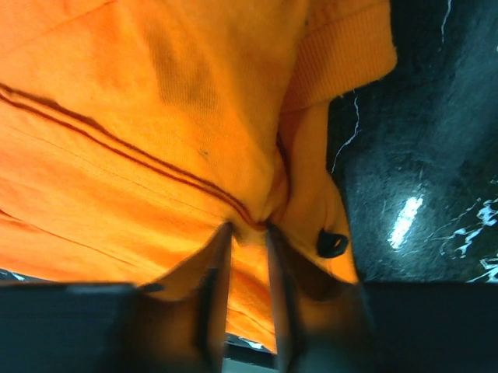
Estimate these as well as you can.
(1) If the gripper were to line up with the orange cloth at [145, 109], would it shift left or right?
Solution: left
(2) How far ahead of your fingertips is the orange cloth, counting only the way the gripper faces?
Solution: approx. 0.8 centimetres
